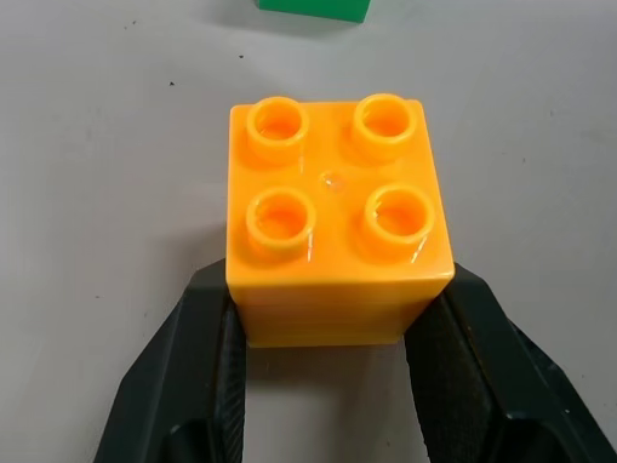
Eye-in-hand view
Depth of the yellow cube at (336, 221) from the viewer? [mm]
approx. 76 mm
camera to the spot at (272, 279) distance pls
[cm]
approx. 7.0 cm
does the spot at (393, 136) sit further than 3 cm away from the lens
yes
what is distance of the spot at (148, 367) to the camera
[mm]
approx. 64 mm
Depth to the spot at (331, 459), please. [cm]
approx. 8.7 cm
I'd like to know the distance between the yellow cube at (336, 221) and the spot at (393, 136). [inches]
approx. 0.7 in
